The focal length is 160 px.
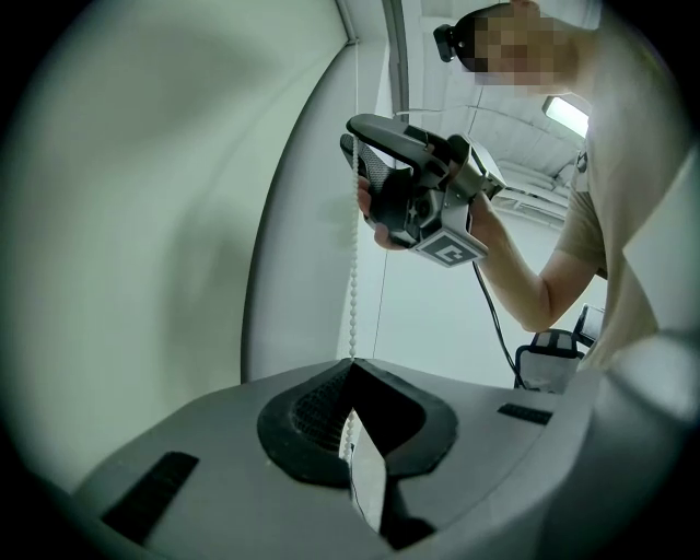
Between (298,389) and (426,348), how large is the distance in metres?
1.115

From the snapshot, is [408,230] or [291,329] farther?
[291,329]

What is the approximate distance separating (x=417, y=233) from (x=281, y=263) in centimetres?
20.2

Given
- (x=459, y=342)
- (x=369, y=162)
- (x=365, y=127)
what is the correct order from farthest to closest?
(x=459, y=342) > (x=369, y=162) > (x=365, y=127)

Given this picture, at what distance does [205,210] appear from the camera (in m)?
0.163

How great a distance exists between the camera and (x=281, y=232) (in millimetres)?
260

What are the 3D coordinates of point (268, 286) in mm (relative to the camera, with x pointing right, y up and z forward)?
(-131, -8, 252)

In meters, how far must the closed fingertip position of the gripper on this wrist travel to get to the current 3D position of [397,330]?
1.029

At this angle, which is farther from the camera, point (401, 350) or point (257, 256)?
point (401, 350)

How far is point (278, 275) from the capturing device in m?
0.252

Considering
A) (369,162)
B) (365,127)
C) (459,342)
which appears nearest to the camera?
(365,127)

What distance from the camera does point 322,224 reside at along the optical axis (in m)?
0.256

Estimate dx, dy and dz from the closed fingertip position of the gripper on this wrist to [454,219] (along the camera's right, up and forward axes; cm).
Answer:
(8.1, 10.6, 1.3)

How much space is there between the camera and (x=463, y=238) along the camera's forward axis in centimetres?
12.3

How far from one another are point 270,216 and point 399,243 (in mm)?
218

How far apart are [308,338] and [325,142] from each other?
374 mm

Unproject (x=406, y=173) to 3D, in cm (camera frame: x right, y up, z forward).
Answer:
(6.4, 12.3, 16.4)

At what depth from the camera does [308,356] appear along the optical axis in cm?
23.1

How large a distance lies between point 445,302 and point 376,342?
0.529m

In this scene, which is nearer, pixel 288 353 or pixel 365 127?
pixel 365 127

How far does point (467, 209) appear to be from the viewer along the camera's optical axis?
0.412ft

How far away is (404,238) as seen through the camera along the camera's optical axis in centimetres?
17.1

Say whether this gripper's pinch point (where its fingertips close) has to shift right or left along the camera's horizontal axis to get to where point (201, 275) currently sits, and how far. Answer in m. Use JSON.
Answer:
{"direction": "left", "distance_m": 0.191}

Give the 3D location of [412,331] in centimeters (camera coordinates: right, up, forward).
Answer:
(41.2, -33.1, 102.0)

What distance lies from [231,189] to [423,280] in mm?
1086

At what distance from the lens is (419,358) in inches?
38.59

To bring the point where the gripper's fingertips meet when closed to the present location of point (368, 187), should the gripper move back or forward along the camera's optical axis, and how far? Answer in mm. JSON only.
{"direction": "forward", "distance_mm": 50}
